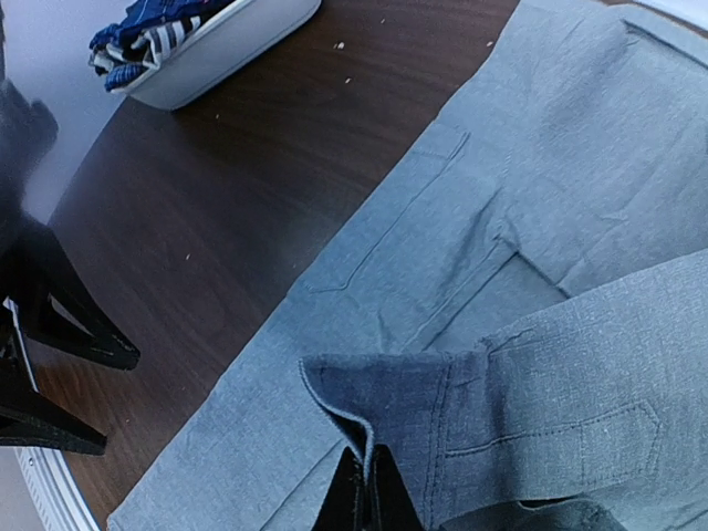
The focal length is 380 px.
Please tell me the depth of point (278, 361) as seen from the camera. Report lengths in m. approximately 0.22 m
Estimate depth: point (250, 425). Report lengths in m. approximately 0.22 m
which of point (441, 503) and point (576, 243) does the camera see from farther away point (576, 243)
distance camera point (613, 149)
Report lengths in m. approximately 0.19 m
Would point (260, 512) be farther from the viewpoint than point (134, 19)? True or false? false
What distance is there between point (250, 425) and point (260, 512)? Report lengths in m. approximately 0.06 m
